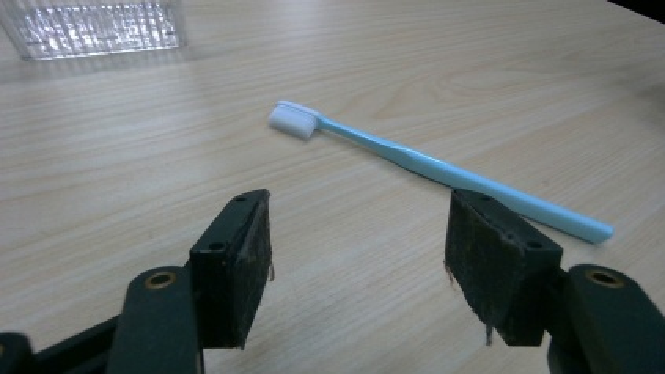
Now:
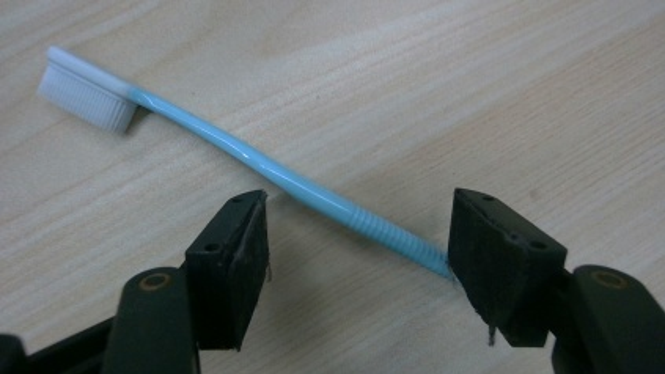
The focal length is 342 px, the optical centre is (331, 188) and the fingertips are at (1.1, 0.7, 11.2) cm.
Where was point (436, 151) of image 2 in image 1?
[477, 161]
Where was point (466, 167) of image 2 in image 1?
[497, 168]
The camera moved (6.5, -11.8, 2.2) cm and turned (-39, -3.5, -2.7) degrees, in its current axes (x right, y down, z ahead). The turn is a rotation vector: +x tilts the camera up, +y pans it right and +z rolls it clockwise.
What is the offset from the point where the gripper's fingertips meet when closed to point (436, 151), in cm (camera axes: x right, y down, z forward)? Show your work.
Match in image 1: (477, 161)
Lens distortion: small
Without the rotation = (477, 161) rotated by (39, 3.5, 2.7) degrees = (572, -131)
Disparity in y = -131 − 151 = -282 px
Pixels from centre = -131 − 188 = -319 px
Depth = (focal length × move down − pixels from centre × move ahead) / disparity = (342 × (-11.8) − (-319) × 2.2) / (-282) = (-4035.6 − (-701.8)) / (-282) = -3333.8 / (-282) = 11.8 cm
Right of the camera = (x − centre x) × depth / focal length = (436 − 331) × 11.8 / 342 = 3.6 cm
Down from the camera = (y − centre y) × depth / focal length = (151 − 188) × 11.8 / 342 = -1.3 cm
From the fingertips = (right, down, depth) − fingertips = (3.6, -1.3, 11.8) − (1.1, 0.7, 11.2) = (2.5, -2.0, 0.6) cm
Between the fingers? maybe
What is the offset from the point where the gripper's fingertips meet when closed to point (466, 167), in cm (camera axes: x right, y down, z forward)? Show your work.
Match in image 1: (497, 168)
Lens distortion: small
Without the rotation = (497, 168) rotated by (39, 3.5, 2.7) degrees = (596, -117)
Disparity in y = -117 − 167 = -284 px
Pixels from centre = -117 − 188 = -305 px
Depth = (focal length × move down − pixels from centre × move ahead) / disparity = (342 × (-11.8) − (-305) × 2.2) / (-284) = (-4035.6 − (-671)) / (-284) = -3364.6 / (-284) = 11.8 cm
Right of the camera = (x − centre x) × depth / focal length = (466 − 331) × 11.8 / 342 = 4.7 cm
Down from the camera = (y − centre y) × depth / focal length = (167 − 188) × 11.8 / 342 = -0.7 cm
From the fingertips = (right, down, depth) − fingertips = (4.7, -0.7, 11.8) − (1.1, 0.7, 11.2) = (3.6, -1.4, 0.6) cm
Between the fingers? maybe
